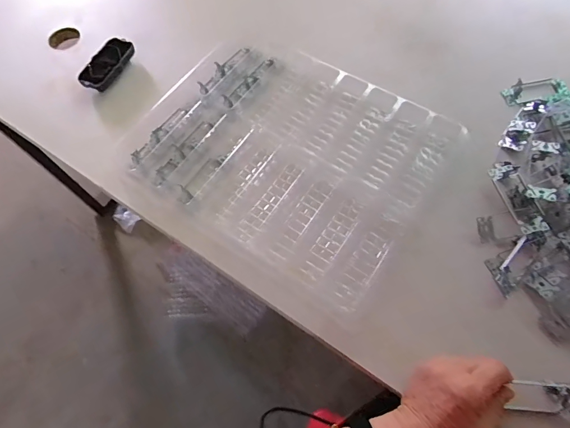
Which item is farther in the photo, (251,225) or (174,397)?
(174,397)

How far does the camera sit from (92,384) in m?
1.138

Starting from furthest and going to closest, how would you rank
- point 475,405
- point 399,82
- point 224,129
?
point 399,82 → point 224,129 → point 475,405

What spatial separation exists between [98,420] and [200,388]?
0.313 metres

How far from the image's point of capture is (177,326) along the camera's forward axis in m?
1.158

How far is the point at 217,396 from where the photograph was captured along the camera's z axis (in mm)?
1090

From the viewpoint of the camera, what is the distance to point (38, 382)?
1140 millimetres

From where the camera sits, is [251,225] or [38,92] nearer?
[251,225]

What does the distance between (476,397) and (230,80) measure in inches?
21.80

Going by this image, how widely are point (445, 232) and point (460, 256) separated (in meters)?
0.035

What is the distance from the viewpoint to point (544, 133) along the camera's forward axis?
541mm

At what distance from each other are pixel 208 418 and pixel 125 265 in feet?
1.835

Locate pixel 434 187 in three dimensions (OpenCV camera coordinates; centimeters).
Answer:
(20.9, -3.6, 51.9)

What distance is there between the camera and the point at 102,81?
0.621 m

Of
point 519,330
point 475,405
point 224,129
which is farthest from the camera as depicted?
point 224,129

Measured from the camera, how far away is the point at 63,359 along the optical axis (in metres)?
1.171

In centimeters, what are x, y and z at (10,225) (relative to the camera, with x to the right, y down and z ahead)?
(-110.3, 4.6, 149.4)

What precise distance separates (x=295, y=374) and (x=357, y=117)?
77.9 cm

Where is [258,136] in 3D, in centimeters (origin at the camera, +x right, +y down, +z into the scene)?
(-4.0, -11.9, 57.4)

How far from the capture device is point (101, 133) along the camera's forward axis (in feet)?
1.930

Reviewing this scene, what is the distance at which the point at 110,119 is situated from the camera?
23.70 inches

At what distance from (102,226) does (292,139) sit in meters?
1.026

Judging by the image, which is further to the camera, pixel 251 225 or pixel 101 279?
pixel 101 279
